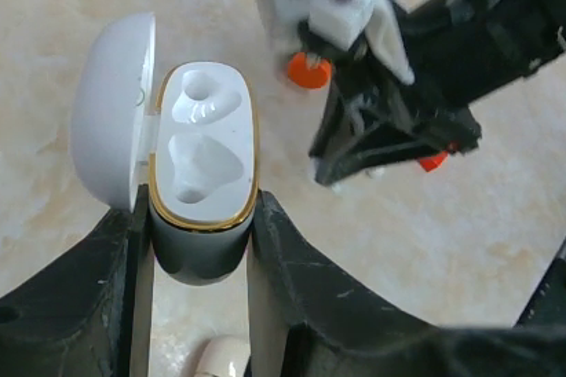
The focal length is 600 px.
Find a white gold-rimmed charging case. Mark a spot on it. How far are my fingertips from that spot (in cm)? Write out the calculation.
Where the fingertips would meet: pixel (198, 206), depth ≈ 14.9 cm
White gold-rimmed charging case: pixel (170, 139), depth ≈ 12.5 cm
Ahead = object depth − fingertip depth = 12.5 − 14.9 = -2.4 cm
Right of the fingertips ≈ -0.6 cm
Down from the fingertips ≈ -1.7 cm
Distance = √(ahead² + right² + down²) = √((-2.4)² + (-0.6)² + (-1.7)²) = 3.0 cm
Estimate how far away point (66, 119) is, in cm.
37.6
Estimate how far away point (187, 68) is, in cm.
13.5
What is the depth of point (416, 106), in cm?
26.9
